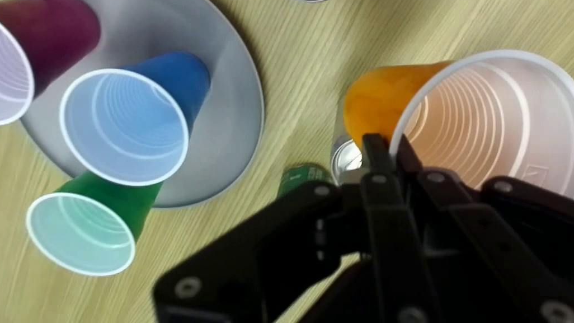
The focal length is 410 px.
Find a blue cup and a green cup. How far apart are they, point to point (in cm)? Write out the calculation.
Blue cup: at (131, 105), depth ≈ 36.4 cm
Green cup: at (84, 218), depth ≈ 38.4 cm
Difference in the image plane ≈ 11.8 cm
Depth difference = 38.4 - 36.4 = 2.0 cm
Total distance = √(difference in the image plane² + depth difference²) = √(11.8² + 2.0²) = 12.0 cm
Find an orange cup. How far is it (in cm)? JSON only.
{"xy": [489, 112], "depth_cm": 21.0}
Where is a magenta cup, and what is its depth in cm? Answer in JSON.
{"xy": [22, 38], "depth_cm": 27.5}
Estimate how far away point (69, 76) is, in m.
0.420
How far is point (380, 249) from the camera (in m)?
0.091
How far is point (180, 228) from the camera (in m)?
0.497
